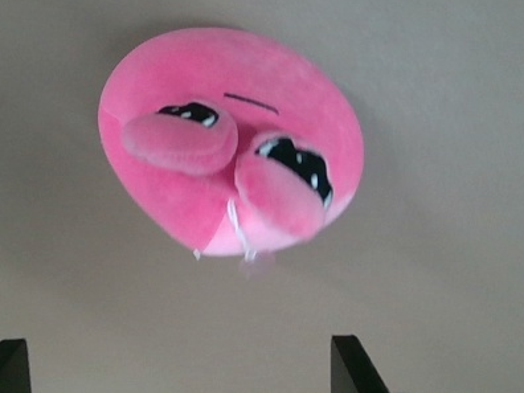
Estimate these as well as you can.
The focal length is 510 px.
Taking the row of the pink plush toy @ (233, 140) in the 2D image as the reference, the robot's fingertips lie below it.
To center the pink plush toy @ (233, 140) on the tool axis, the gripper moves 0.02 m right and 0.06 m up.
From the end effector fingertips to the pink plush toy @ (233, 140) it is 0.12 m.
